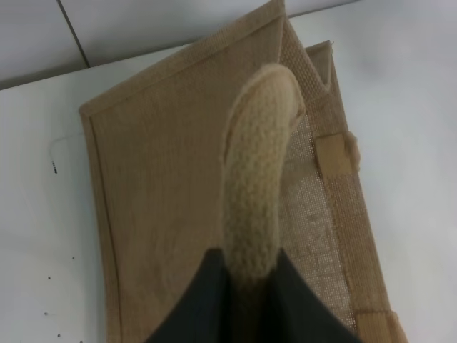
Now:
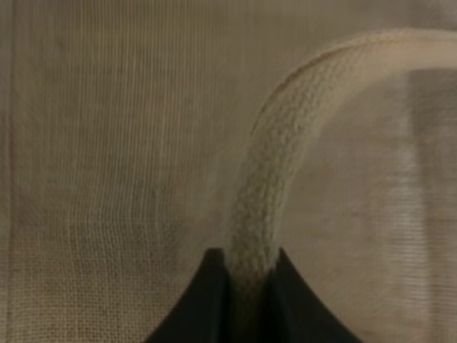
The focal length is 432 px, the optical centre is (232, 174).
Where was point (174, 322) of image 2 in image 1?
on the gripper
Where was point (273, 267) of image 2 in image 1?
on the gripper
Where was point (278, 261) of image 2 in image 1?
on the gripper
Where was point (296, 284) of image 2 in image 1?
on the gripper
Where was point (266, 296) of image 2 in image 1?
on the gripper
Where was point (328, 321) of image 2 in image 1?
on the gripper
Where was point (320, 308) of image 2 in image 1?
on the gripper
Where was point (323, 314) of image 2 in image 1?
on the gripper
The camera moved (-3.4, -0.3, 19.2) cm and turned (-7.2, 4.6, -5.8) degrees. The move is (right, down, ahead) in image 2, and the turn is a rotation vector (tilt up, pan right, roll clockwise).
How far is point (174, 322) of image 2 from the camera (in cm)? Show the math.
Same point in image 1: it moves with the camera, so can't triangulate
Depth by eye: about 8.4 cm
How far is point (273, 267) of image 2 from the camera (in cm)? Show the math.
Same point in image 1: it moves with the camera, so can't triangulate
Depth by eye: about 10.5 cm
